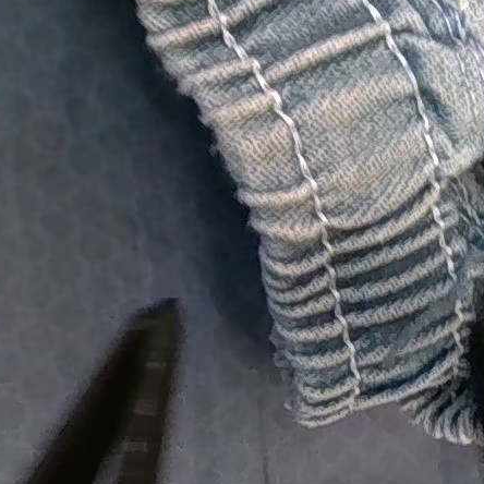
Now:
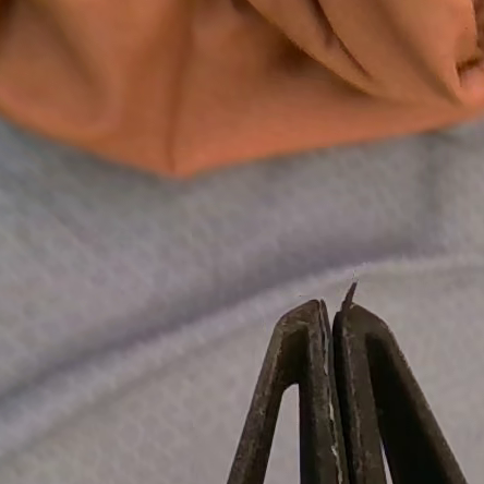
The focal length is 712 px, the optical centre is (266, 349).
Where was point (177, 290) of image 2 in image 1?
out of view
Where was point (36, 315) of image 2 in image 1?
out of view
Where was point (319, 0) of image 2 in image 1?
out of view
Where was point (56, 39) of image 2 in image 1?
out of view
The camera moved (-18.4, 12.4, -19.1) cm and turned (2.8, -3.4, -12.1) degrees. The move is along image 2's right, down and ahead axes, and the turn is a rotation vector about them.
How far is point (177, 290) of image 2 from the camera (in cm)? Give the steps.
Match in image 1: out of view, so can't triangulate
Estimated depth ≈ 25.0 cm
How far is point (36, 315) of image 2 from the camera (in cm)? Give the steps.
Match in image 1: out of view, so can't triangulate
Estimated depth ≈ 23.0 cm
